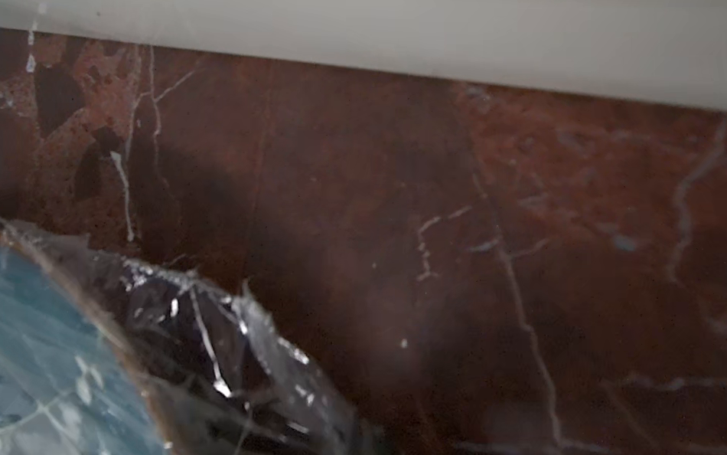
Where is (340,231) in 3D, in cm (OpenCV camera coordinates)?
(-0.5, 0.0, 11.5)

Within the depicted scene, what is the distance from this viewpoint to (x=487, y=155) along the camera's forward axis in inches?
3.89

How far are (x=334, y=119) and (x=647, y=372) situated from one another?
0.07 m

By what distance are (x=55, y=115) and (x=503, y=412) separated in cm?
16.0

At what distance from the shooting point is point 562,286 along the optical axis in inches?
3.68

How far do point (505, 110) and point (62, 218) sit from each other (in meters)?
0.14

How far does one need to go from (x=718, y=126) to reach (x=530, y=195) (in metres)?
0.03

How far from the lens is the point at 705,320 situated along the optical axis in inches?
3.29

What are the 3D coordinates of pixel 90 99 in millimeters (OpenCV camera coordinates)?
(-87, -38, 159)

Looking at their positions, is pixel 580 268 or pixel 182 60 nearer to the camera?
pixel 580 268

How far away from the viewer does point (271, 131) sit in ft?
0.41

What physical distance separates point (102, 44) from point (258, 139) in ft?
0.24

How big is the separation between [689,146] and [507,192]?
3.0 centimetres

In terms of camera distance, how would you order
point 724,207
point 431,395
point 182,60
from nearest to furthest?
point 724,207
point 431,395
point 182,60

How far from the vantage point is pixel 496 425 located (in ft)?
0.33

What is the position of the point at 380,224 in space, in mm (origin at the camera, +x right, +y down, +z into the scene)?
(3, -1, 110)

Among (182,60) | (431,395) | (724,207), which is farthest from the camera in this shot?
(182,60)

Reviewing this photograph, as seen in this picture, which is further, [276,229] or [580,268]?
[276,229]

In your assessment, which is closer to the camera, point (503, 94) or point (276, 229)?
point (503, 94)

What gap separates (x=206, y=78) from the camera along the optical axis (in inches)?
5.28

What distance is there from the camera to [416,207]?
0.11m

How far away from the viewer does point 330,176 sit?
11.6 centimetres

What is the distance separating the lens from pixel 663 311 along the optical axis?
8.6 centimetres
